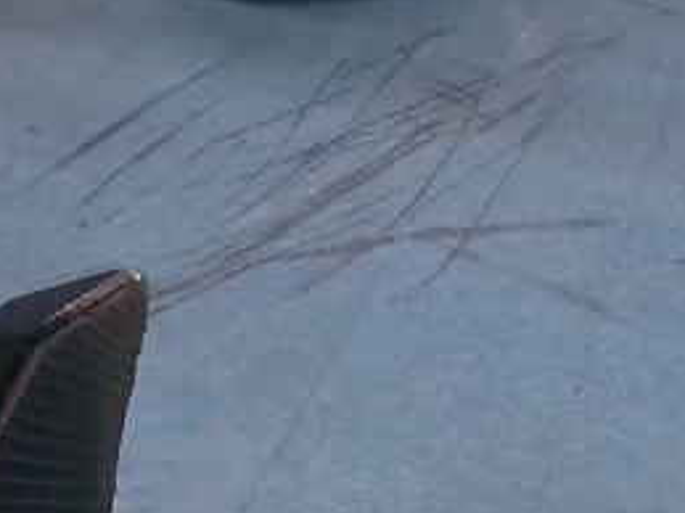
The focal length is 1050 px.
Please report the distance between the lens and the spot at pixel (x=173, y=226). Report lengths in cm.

18.6 cm

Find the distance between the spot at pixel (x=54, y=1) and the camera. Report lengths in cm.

24.0 cm

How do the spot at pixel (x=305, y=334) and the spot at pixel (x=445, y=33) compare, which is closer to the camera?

the spot at pixel (x=305, y=334)

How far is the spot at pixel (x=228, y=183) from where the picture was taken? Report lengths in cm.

19.4 cm

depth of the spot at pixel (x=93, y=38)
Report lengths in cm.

22.9 cm

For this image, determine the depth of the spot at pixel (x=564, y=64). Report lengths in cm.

21.9 cm

